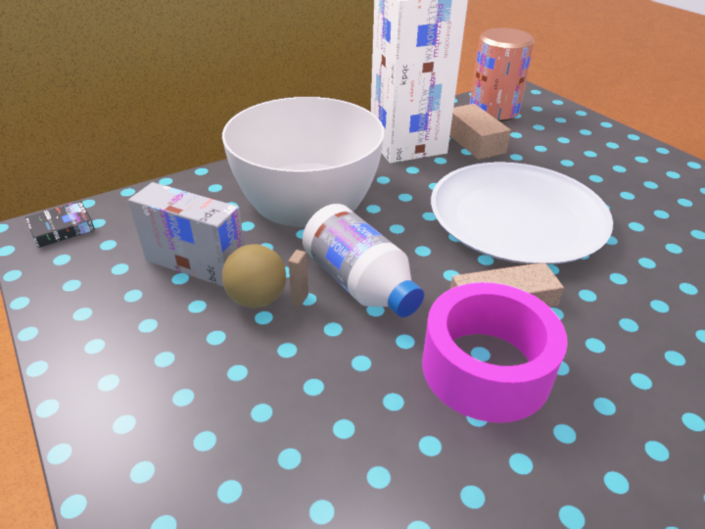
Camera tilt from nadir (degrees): 50°
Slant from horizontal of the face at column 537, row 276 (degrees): 0°
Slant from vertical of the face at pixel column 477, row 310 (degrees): 0°
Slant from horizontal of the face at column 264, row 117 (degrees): 84°
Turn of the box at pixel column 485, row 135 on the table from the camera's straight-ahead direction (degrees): 24°
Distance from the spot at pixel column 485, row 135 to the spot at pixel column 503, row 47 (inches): 5 inches
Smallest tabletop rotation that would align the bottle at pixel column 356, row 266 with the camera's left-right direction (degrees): 54°
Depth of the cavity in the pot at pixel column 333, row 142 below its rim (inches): 3 inches
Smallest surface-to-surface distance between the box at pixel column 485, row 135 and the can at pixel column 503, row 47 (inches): 1 inch
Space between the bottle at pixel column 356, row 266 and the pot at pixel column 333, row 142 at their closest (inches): 1 inch
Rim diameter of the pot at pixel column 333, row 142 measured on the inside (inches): 7 inches
